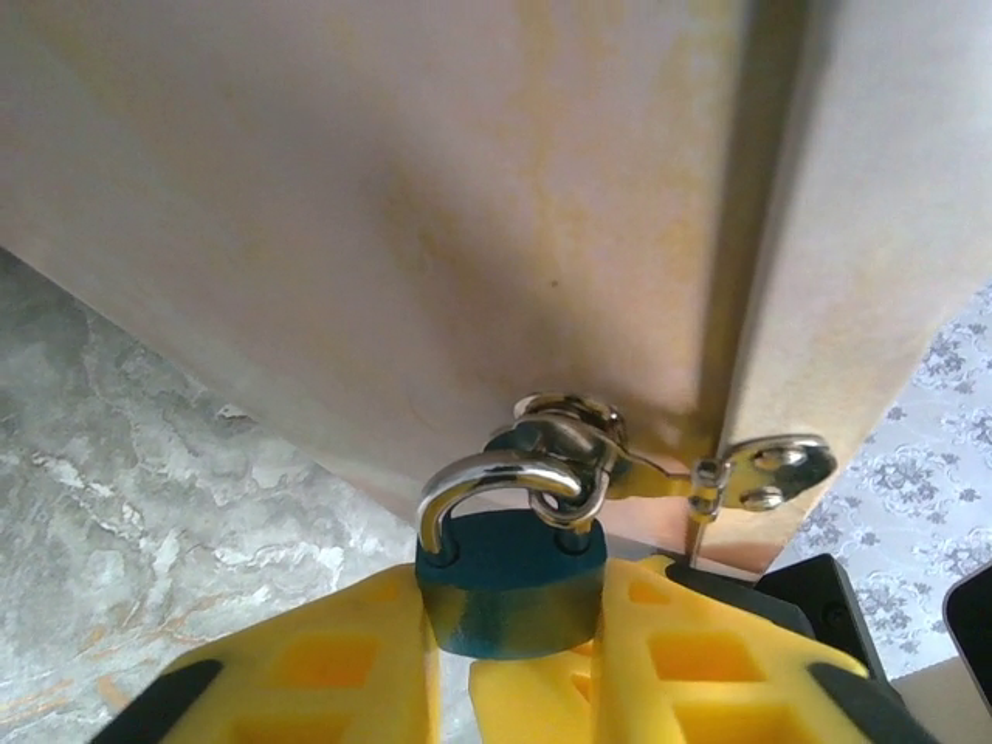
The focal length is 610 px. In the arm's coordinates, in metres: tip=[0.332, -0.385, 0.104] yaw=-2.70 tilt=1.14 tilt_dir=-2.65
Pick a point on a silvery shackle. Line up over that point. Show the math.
Silvery shackle: at (481, 481)
Where the gripper would land: (144, 476)
Gap right in the image ≈ -0.009 m (measured parallel to the ground, though from here the point appears right of the landing spot)
Gap up in the image ≈ 0.028 m
Image right, in the arm's axes = (cos(yaw), sin(yaw)) = (cos(-2.70), sin(-2.70)) = (-0.904, -0.427)
Image up, in the arm's axes = (-sin(yaw), cos(yaw)) = (0.427, -0.904)
Move = gap right * image right + gap up * image up = -0.009 * (-0.904, -0.427) + 0.028 * (0.427, -0.904) = (0.020, -0.021) m
Target = tip + move = (0.332, -0.385) + (0.020, -0.021) = (0.352, -0.406) m
Distance to move = sqrt(0.020^2 + (-0.021)^2) = 0.029 m
Lined up before moving (within 0.02 m)? 0.029 >= 0.02, so no
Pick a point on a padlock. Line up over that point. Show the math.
Padlock: at (513, 595)
Where the gripper would land: (144, 476)
Gap right in the image ≈ -0.009 m (measured parallel to the ground, though from here the point appears right of the landing spot)
Gap up in the image ≈ 0.011 m (measured parallel to the ground, though from here the point appears below the landing spot)
Image right, in the arm's axes = (cos(yaw), sin(yaw)) = (cos(-2.70), sin(-2.70)) = (-0.904, -0.427)
Image up, in the arm's axes = (-sin(yaw), cos(yaw)) = (0.427, -0.904)
Move = gap right * image right + gap up * image up = -0.009 * (-0.904, -0.427) + 0.011 * (0.427, -0.904) = (0.013, -0.006) m
Target = tip + move = (0.332, -0.385) + (0.013, -0.006) = (0.345, -0.391) m
Distance to move = sqrt(0.013^2 + (-0.006)^2) = 0.014 m
Lined up before moving (within 0.02 m)? 0.014 < 0.02, so yes
